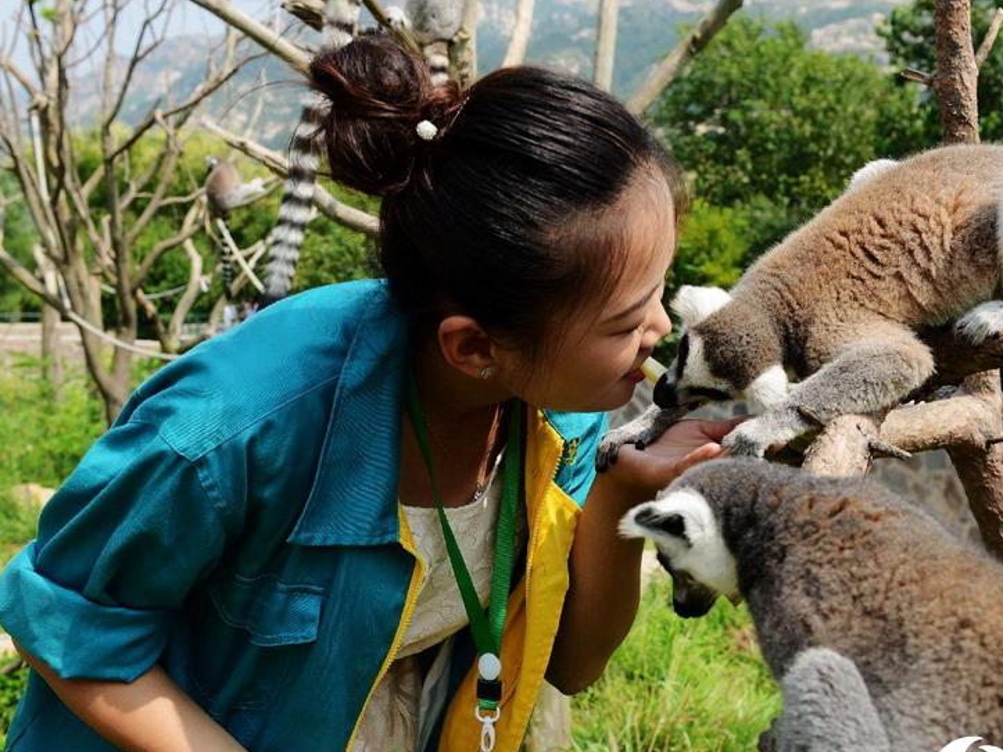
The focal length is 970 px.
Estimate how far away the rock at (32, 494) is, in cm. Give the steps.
Endpoints: (13, 489), (49, 500)
Actual span ≈ 27.7 cm
Span in the image = sqrt((49 - 13)^2 + (500 - 489)^2) = 38 px
Distance from the camera = focal length * actual span / span in the image = 970 * 27.7 / 38 = 707.1 cm
